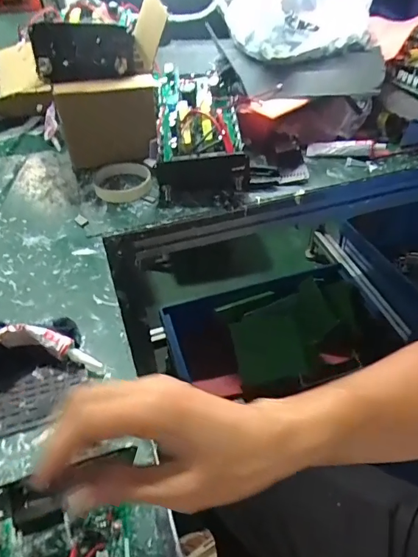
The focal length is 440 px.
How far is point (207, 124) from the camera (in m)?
0.652
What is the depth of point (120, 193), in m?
0.656
